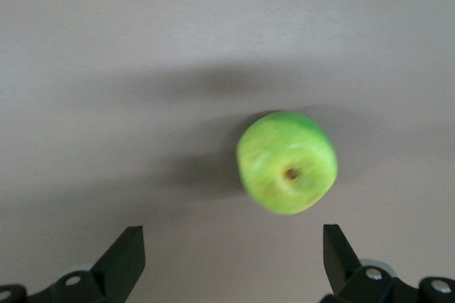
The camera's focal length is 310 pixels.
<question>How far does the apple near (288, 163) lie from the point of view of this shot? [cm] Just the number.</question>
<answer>22.6</answer>
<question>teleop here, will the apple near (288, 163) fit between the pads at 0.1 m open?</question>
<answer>Yes</answer>
